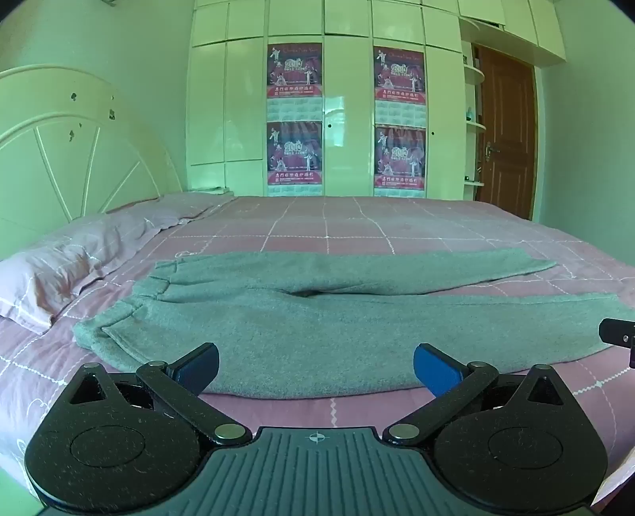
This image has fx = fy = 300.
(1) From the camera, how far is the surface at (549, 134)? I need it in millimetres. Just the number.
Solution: 2104
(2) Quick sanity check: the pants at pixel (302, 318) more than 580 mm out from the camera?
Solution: no
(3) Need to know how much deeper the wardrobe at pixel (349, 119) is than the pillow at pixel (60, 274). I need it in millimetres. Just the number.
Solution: 1414
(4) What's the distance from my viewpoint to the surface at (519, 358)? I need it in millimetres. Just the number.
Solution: 259
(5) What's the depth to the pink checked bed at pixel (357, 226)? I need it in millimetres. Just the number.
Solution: 829
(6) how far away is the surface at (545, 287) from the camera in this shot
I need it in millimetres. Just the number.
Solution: 444
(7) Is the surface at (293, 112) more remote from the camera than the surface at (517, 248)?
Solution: yes
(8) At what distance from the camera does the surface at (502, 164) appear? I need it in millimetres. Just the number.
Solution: 2339
